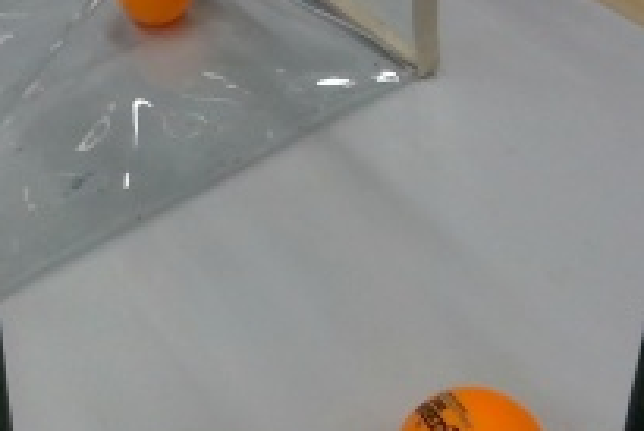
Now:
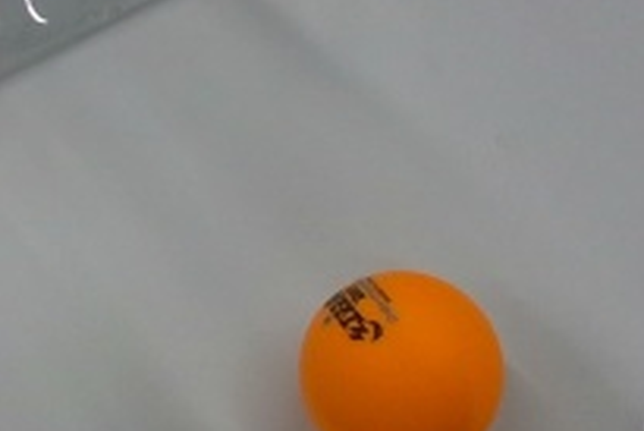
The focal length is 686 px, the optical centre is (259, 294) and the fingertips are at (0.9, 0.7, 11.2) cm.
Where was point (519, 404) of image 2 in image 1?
out of view
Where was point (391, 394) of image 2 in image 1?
out of view
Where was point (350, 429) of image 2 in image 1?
out of view
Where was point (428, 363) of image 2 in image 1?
out of view
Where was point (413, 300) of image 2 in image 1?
[483, 410]
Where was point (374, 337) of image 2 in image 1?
out of view
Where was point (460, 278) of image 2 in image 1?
[519, 394]
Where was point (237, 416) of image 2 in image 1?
out of view
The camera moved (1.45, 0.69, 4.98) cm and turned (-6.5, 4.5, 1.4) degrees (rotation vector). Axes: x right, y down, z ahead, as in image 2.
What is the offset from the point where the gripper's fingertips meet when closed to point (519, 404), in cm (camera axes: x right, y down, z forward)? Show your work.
In image 1: out of view, so can't triangulate
Depth ≈ 15.4 cm
Right of the camera = (x - centre x) × depth / focal length = (519 - 259) × 15.4 / 686 = 5.8 cm
Down from the camera = (y - centre y) × depth / focal length = (404 - 294) × 15.4 / 686 = 2.5 cm
From the fingertips = (right, down, depth) - fingertips = (5.8, 2.5, 15.4) - (0.9, 0.7, 11.2) = (4.9, 1.8, 4.2) cm
Between the fingers? no
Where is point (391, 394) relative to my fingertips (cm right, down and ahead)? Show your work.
In image 1: out of view, so can't triangulate
Depth ≈ 11.9 cm
Right of the camera = (x - centre x) × depth / focal length = (391 - 259) × 11.9 / 686 = 2.3 cm
Down from the camera = (y - centre y) × depth / focal length = (394 - 294) × 11.9 / 686 = 1.7 cm
From the fingertips = (right, down, depth) - fingertips = (2.3, 1.7, 11.9) - (0.9, 0.7, 11.2) = (1.4, 1.0, 0.7) cm
Between the fingers? maybe
